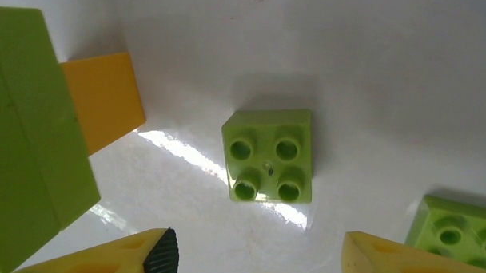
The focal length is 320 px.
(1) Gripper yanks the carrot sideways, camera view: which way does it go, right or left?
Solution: right
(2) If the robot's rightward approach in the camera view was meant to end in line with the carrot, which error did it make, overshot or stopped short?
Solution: overshot
